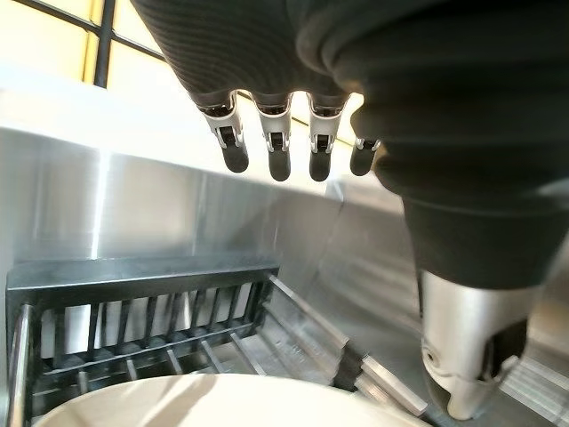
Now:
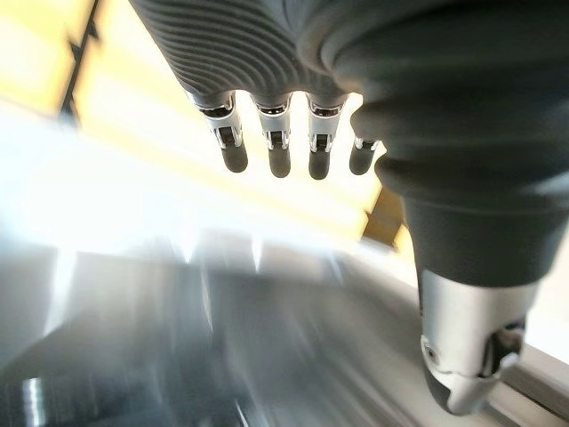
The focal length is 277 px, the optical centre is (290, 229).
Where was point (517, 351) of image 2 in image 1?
on the gripper
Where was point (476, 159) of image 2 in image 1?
on the gripper
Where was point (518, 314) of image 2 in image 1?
on the gripper
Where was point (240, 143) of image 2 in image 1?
on the gripper
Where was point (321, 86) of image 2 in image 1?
on the gripper
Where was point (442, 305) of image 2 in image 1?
on the gripper
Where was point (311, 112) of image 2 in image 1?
on the gripper
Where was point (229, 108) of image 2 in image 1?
on the gripper
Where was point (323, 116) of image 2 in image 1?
on the gripper
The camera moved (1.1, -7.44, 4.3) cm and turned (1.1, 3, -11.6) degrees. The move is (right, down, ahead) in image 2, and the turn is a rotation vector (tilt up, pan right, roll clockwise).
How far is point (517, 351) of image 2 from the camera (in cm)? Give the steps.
Same point in image 1: it moves with the camera, so can't triangulate
Depth by eye ≈ 6.8 cm
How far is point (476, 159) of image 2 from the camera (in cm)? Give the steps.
Same point in image 1: it moves with the camera, so can't triangulate
Depth by eye ≈ 5.1 cm
